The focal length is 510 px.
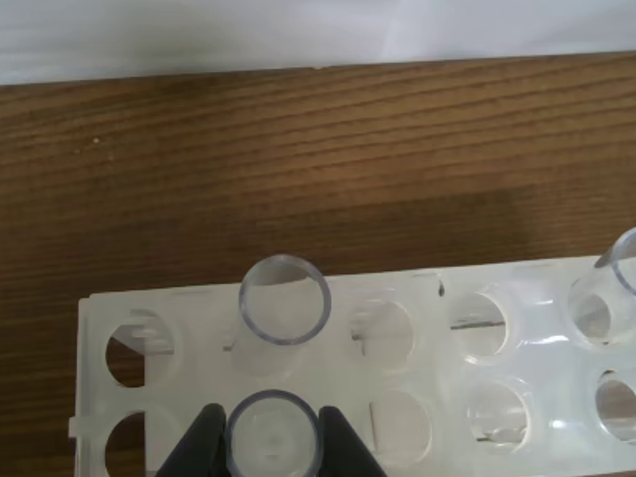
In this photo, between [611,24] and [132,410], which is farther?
[611,24]

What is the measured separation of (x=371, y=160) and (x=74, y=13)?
153 mm

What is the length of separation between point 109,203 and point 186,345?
132 millimetres

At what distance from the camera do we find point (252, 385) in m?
0.127

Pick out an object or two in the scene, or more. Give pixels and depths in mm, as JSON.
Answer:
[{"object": "tube", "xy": [274, 440], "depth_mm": 82}]

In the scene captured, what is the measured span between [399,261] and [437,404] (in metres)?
0.112

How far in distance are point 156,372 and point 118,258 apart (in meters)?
0.113

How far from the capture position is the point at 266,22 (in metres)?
0.241

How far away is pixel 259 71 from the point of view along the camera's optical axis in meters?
0.269

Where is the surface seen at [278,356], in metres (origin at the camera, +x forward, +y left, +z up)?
(0.126, 0.010, -0.030)

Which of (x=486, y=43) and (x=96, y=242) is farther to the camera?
(x=486, y=43)

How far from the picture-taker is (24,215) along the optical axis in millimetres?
225

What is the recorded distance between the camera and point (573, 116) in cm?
28.2

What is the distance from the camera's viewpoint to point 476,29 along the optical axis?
0.268 metres

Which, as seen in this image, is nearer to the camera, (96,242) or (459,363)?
(459,363)

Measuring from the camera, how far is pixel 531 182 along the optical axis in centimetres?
26.4

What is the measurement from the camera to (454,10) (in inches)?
10.01

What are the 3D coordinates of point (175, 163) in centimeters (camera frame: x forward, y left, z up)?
(24.4, 7.0, 3.6)
